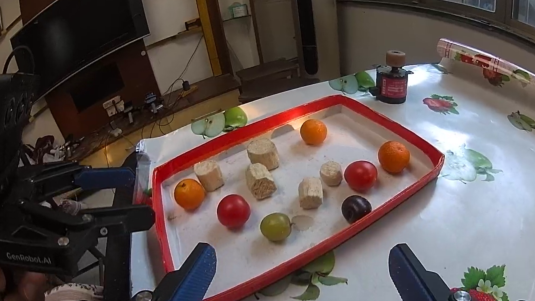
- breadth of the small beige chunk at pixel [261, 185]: 2.7cm.
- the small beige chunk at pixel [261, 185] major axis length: 4.0cm.
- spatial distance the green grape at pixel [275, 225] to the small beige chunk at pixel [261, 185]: 5.7cm.
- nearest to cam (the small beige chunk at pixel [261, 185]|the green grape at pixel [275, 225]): The green grape.
